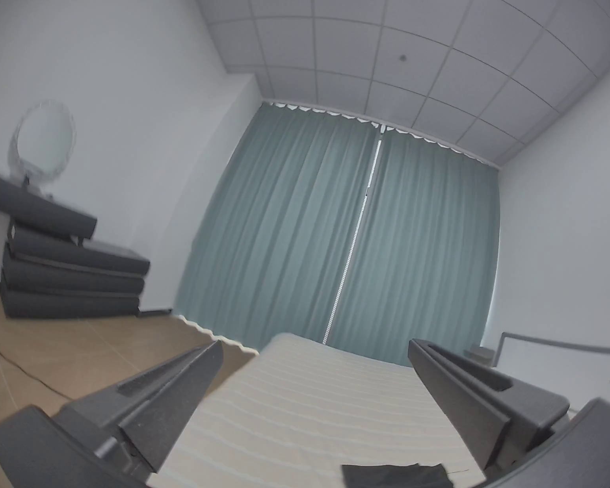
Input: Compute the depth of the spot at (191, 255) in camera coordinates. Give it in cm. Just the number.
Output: 214.1
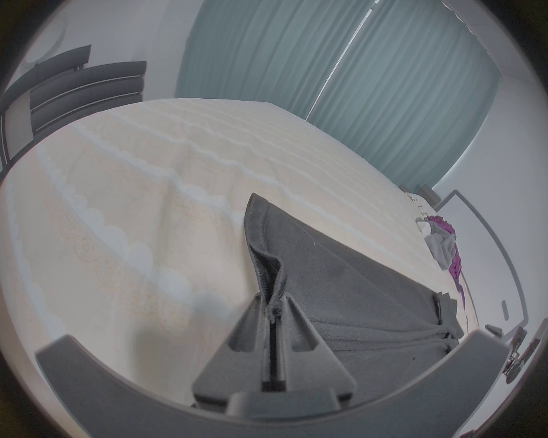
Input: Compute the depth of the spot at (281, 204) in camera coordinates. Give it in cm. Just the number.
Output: 17.3
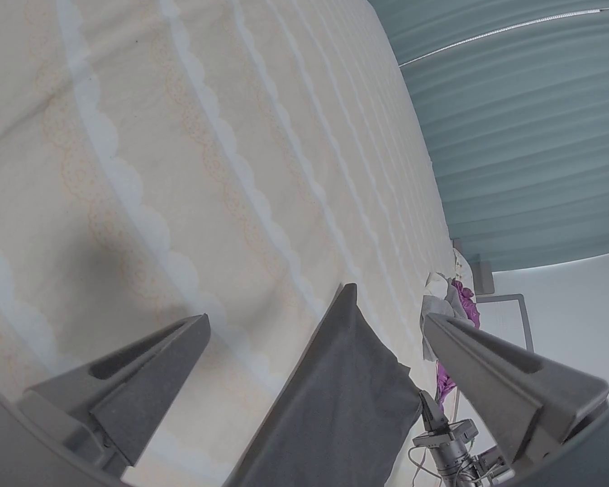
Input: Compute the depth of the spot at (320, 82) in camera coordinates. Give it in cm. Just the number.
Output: 26.1
